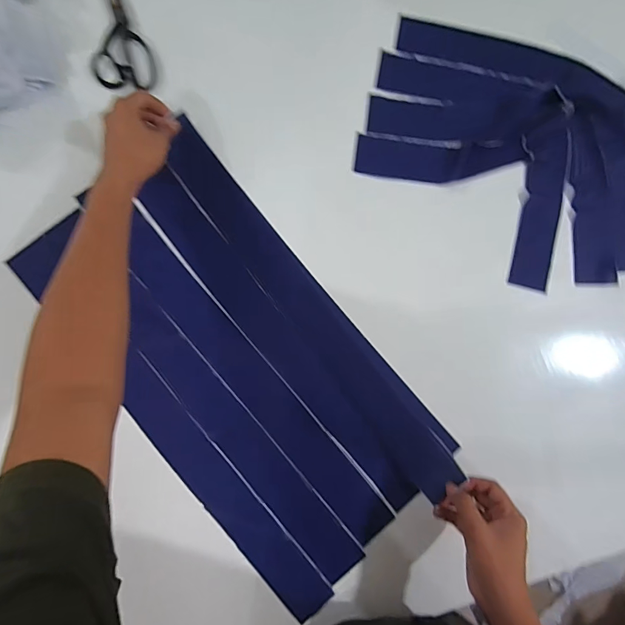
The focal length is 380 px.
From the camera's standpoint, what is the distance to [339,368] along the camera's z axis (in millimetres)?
521

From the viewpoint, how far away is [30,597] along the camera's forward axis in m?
0.189

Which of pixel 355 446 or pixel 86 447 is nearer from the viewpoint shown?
pixel 86 447

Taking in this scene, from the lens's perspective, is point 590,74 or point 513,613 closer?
point 513,613

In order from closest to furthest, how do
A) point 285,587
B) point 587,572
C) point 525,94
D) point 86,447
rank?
1. point 86,447
2. point 285,587
3. point 525,94
4. point 587,572

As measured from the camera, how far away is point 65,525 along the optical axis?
0.223m

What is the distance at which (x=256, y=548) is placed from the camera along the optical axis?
0.488 metres

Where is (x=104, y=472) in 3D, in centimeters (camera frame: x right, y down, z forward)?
(-15.4, 11.9, 28.3)

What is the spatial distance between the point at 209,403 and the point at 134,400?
94mm

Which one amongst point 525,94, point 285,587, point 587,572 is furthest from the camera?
point 587,572

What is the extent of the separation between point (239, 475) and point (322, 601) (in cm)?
19.3

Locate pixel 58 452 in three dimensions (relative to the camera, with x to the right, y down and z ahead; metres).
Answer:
(-0.171, 0.094, 0.257)

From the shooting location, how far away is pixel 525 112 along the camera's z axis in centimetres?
53.4

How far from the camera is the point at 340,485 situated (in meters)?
0.502

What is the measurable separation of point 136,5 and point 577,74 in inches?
24.82

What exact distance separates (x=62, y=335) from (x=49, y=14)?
19.28 inches

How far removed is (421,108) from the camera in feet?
1.800

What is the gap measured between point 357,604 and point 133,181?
22.85 inches

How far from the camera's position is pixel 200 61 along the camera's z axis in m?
0.575

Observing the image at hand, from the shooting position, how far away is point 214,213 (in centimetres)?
51.8

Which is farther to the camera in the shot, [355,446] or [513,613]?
[355,446]

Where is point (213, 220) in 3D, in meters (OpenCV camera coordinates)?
(-0.133, -0.124, 0.517)

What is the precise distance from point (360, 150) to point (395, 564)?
556 mm
